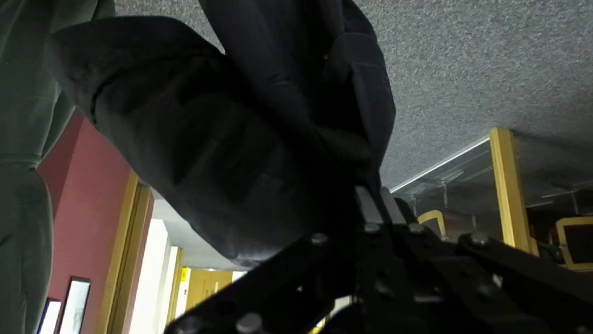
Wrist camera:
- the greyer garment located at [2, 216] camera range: 0.54 meters.
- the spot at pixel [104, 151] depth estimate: 2.65 meters.
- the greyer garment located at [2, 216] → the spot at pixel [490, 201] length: 3.71 meters.
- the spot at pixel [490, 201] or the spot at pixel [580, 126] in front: The spot at pixel [580, 126].
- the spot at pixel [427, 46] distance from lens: 1.96 meters.
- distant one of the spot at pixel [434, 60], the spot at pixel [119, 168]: The spot at pixel [119, 168].
